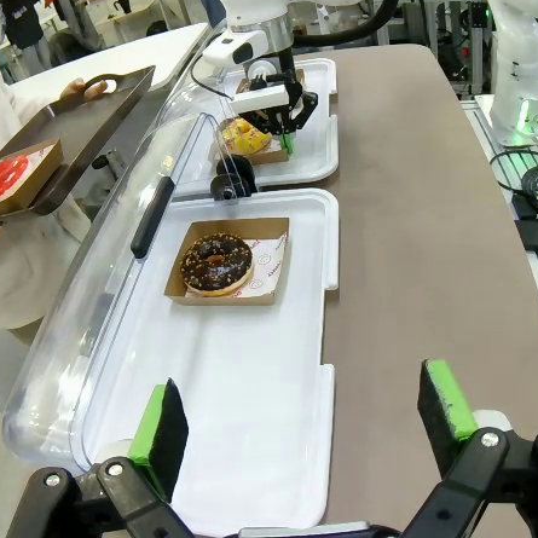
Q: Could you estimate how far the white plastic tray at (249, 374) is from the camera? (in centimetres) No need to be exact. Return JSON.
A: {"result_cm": 46}
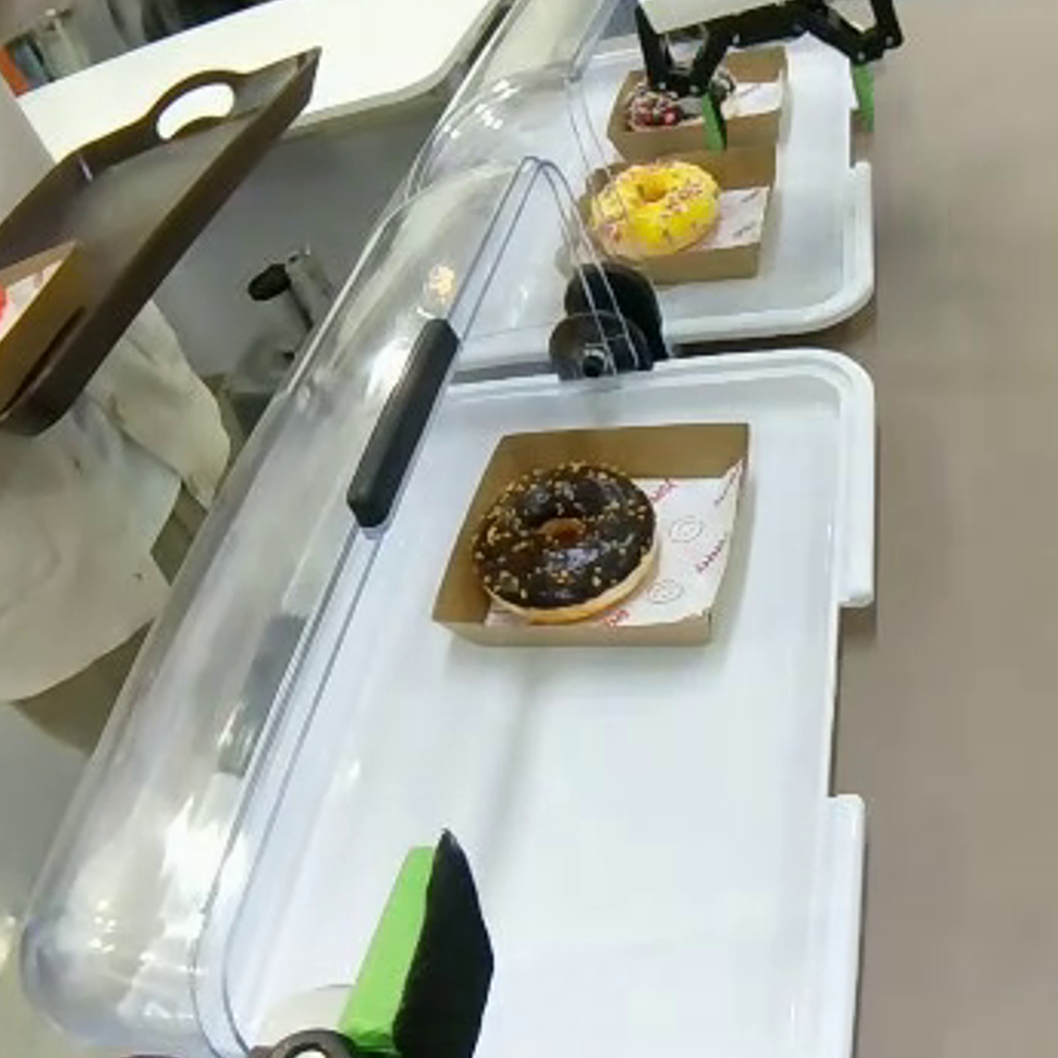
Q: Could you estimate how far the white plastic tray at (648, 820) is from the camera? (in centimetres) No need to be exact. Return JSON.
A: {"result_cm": 46}
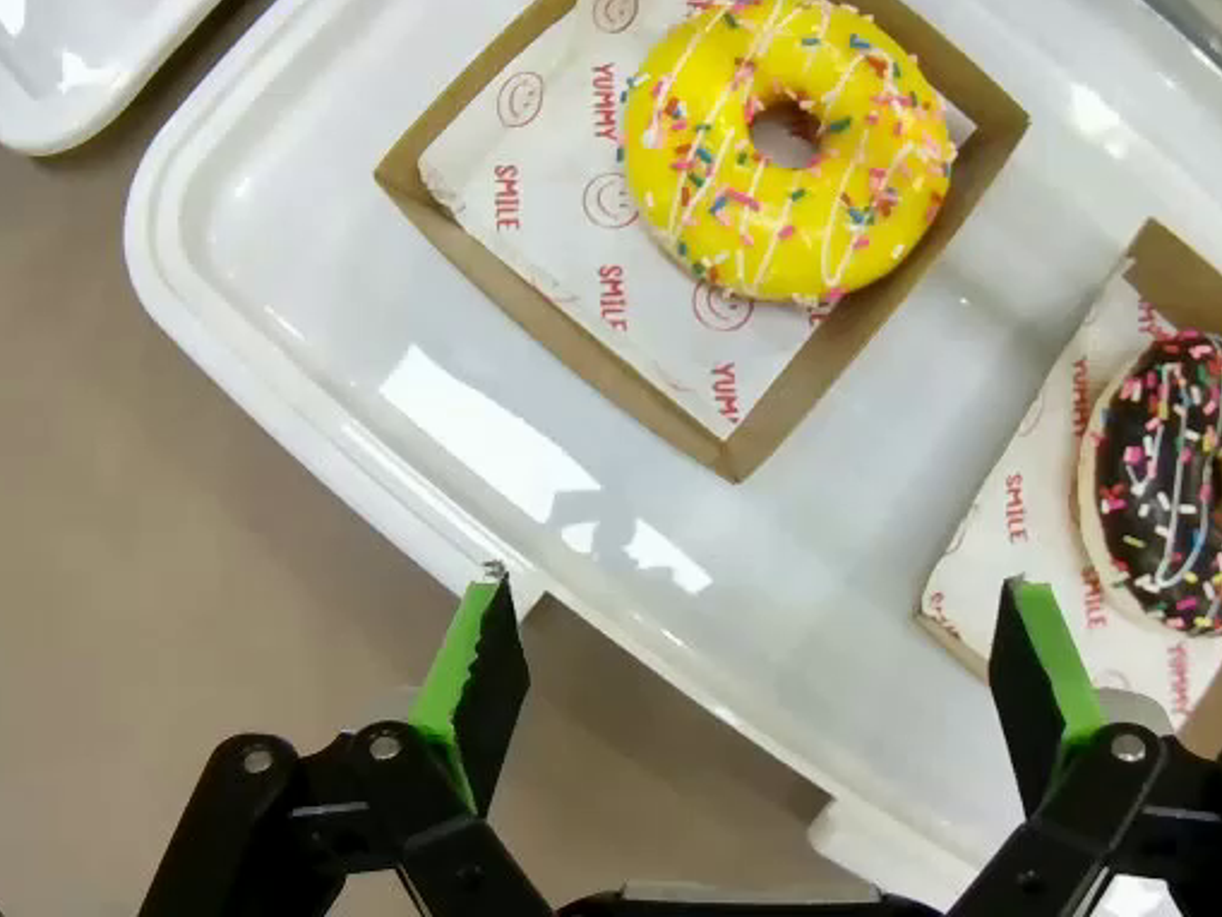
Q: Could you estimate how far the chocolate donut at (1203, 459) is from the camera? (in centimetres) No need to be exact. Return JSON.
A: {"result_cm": 22}
